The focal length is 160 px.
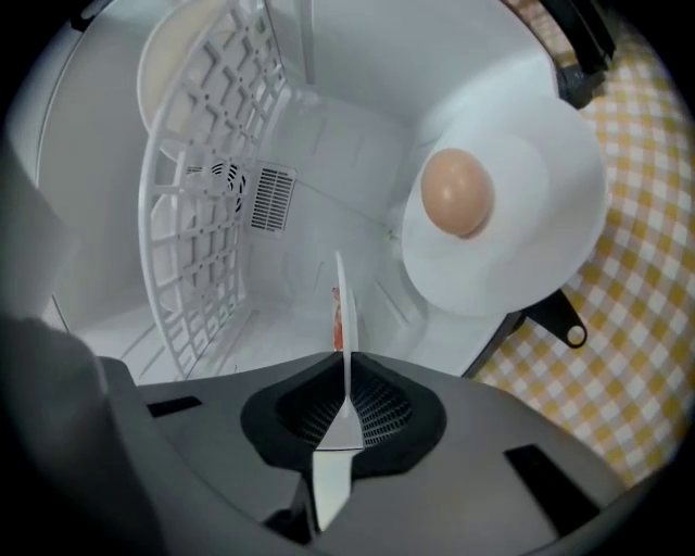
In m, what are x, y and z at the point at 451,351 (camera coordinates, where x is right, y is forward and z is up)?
(0.073, 0.101, -0.055)

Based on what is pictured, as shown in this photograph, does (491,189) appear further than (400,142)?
No

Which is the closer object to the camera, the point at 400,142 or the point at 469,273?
the point at 469,273

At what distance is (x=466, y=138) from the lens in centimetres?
8.6

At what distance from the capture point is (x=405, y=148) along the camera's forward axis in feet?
0.66

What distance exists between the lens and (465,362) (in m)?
0.09

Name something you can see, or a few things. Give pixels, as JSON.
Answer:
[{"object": "red-food plate", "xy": [341, 299]}, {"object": "tan-ball plate", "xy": [512, 228]}]

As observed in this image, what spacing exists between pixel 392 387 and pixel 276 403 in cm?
5.1

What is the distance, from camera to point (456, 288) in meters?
0.10

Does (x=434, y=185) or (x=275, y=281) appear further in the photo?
(x=275, y=281)

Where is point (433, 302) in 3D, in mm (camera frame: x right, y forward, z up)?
(65, 119, -21)

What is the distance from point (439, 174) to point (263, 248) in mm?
248

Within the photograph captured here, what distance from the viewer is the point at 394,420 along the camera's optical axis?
62 millimetres

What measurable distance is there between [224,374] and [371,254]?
0.25m

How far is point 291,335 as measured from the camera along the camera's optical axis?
226 mm

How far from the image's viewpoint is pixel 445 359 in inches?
4.09

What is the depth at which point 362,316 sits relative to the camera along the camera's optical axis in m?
0.24

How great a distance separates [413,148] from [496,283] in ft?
0.74
